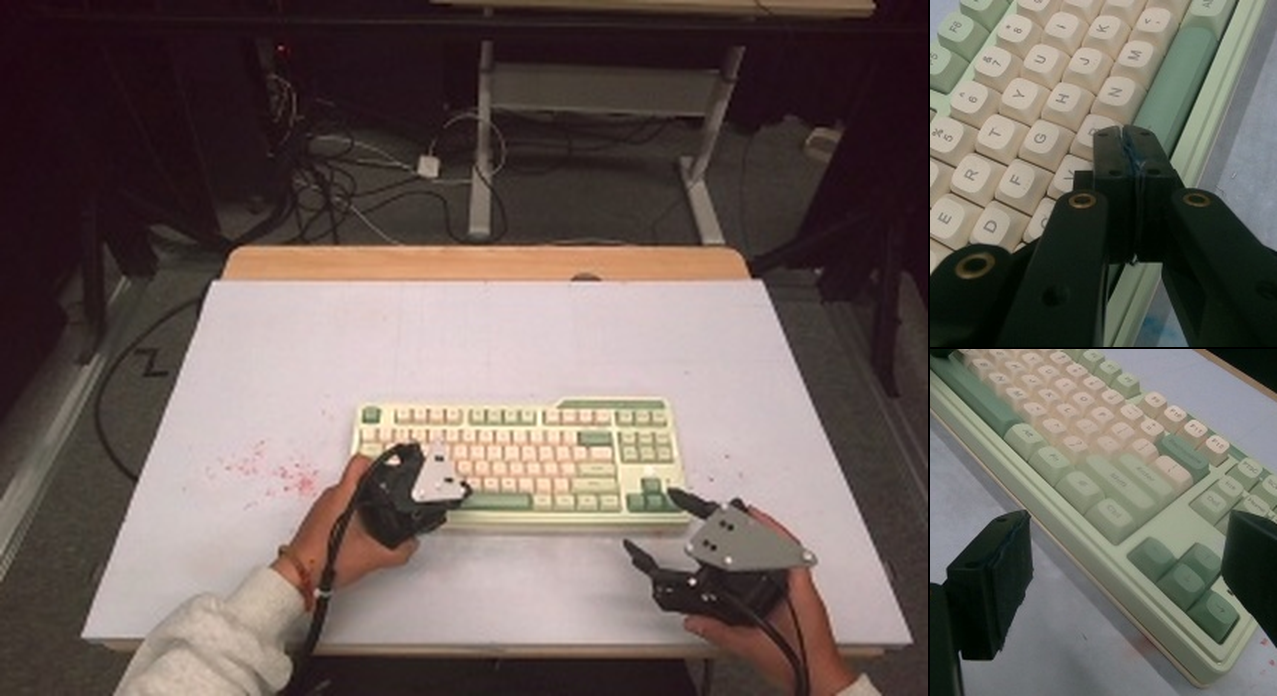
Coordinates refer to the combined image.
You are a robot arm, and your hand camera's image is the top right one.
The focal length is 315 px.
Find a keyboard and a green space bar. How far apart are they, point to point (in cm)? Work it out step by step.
Keyboard: at (979, 123), depth: about 13.0 cm
Green space bar: at (1177, 77), depth: about 12.2 cm
Difference across the image: about 8.2 cm
Depth difference = 13.0 - 12.2 = 0.8 cm
Distance = sqrt(difference across the image^2 + depth difference^2) = sqrt(8.2^2 + 0.8^2) = 8.2 cm
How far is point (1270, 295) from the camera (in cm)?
5.4
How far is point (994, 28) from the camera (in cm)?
15.0
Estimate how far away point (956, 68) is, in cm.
14.1
